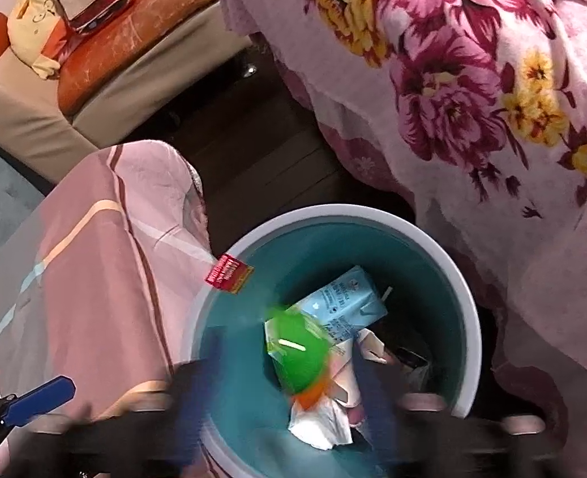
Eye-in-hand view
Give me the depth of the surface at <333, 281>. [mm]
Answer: The surface at <333, 281> appears at a camera distance of 356 mm.
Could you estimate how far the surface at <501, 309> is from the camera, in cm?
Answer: Measured from the camera, the surface at <501, 309> is 33.8 cm away.
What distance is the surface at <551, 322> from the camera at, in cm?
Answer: The surface at <551, 322> lies at roughly 17.8 cm from the camera.
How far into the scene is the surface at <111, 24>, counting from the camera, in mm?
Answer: Seen from the camera, the surface at <111, 24> lies at a depth of 950 mm.
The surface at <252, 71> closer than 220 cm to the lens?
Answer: yes
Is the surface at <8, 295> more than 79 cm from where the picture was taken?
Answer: no
